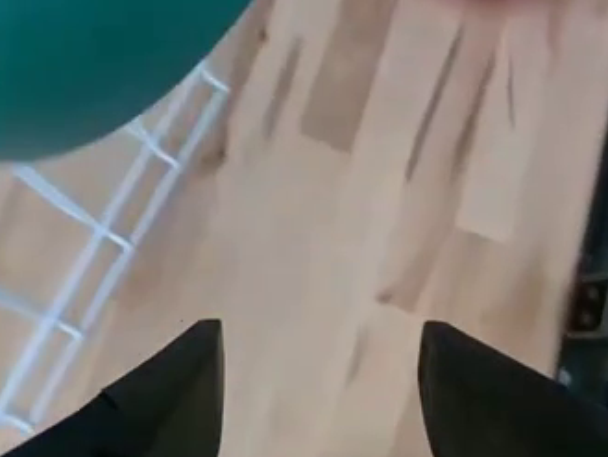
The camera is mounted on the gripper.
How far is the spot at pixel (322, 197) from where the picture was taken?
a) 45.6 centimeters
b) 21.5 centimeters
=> a
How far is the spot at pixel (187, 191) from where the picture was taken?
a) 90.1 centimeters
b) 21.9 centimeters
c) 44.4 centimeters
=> c
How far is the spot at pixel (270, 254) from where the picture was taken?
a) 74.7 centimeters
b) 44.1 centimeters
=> b
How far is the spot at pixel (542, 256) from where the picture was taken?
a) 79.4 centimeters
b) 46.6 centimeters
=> b
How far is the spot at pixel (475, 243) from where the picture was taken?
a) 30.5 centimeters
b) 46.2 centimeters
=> b
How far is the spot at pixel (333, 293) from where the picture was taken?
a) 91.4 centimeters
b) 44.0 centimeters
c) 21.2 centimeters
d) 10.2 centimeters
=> b
